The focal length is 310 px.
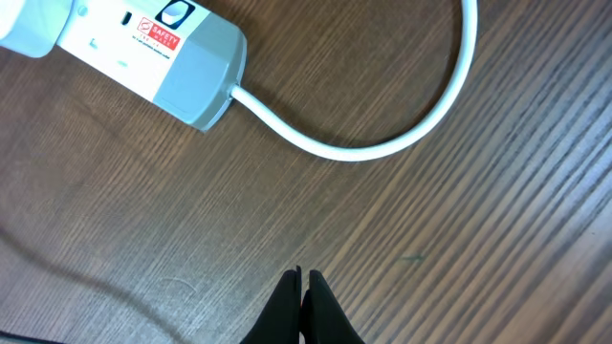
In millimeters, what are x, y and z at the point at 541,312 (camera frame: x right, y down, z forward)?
(140, 83, 180)

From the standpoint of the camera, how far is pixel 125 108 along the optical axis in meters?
0.208

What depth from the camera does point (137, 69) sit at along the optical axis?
0.592 feet

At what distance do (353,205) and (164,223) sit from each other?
0.124m

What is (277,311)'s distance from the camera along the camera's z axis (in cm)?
6.7

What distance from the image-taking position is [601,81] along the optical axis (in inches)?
6.88

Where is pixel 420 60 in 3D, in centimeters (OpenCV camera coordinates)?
(7.1, -6.7, 18.6)

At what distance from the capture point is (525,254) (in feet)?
0.591

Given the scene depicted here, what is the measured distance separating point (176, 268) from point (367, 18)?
0.201 m

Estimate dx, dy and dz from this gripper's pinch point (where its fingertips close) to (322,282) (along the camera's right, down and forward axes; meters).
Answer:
(0.005, -0.005, -0.013)

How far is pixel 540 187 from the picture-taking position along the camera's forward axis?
0.179 metres

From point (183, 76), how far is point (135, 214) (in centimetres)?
9.9

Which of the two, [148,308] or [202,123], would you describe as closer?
[202,123]

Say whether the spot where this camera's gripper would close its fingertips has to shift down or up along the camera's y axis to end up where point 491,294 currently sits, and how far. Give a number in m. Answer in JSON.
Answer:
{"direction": "down", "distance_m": 0.039}

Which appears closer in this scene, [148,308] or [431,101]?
[431,101]

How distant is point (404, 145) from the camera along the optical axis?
0.594ft

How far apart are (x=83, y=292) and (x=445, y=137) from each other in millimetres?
260

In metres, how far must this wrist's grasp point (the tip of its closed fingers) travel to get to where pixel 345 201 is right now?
0.102

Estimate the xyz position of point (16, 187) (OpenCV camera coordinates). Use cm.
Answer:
(-20.3, 1.2, 21.8)

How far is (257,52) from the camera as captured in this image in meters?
0.197

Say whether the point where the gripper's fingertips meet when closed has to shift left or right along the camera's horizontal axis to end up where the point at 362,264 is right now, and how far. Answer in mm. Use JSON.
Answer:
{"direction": "right", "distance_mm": 37}

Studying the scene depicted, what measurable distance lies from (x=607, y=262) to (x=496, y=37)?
144 millimetres

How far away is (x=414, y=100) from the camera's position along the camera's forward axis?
186mm

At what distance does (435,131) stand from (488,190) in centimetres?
4.7
